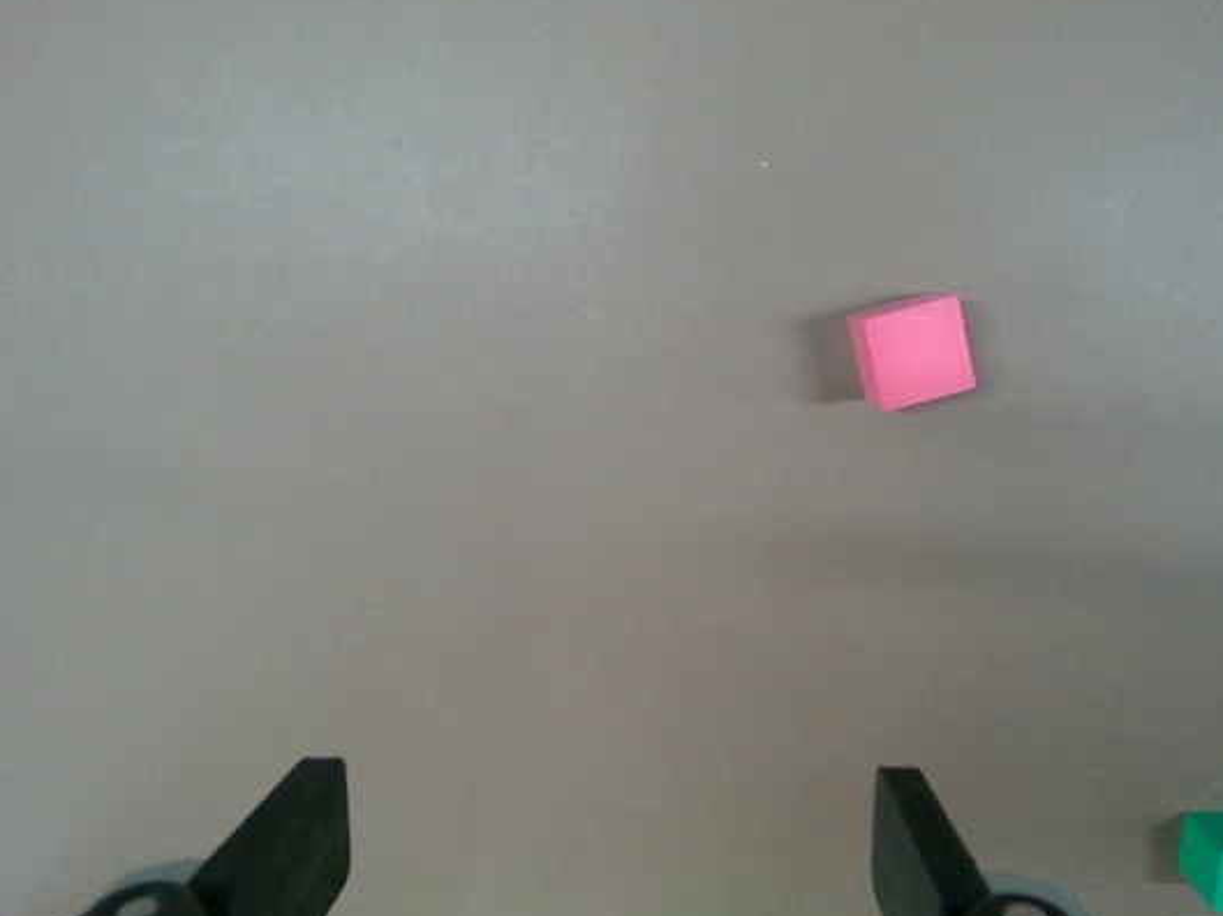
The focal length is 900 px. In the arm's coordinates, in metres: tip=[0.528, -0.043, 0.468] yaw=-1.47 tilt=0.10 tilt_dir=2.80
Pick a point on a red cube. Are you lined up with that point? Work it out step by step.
Red cube: at (914, 352)
Spot straight below the gripper: (683, 443)
Gap right in the image ~ 0.145 m
Gap up in the image ~ 0.063 m
Image right, in the arm's axes = (cos(yaw), sin(yaw)) = (cos(-1.47), sin(-1.47)) = (0.101, -0.995)
Image up, in the arm's axes = (-sin(yaw), cos(yaw)) = (0.995, 0.101)
Move = gap right * image right + gap up * image up = 0.145 * (0.101, -0.995) + 0.063 * (0.995, 0.101) = (0.077, -0.138) m
Goal = tip + move = (0.528, -0.043) + (0.077, -0.138) = (0.605, -0.181) m
Length of the move = sqrt(0.077**2 + (-0.138)**2) = 0.158 m
Lined up (within 0.02 m)? 0.158 >= 0.02, so no
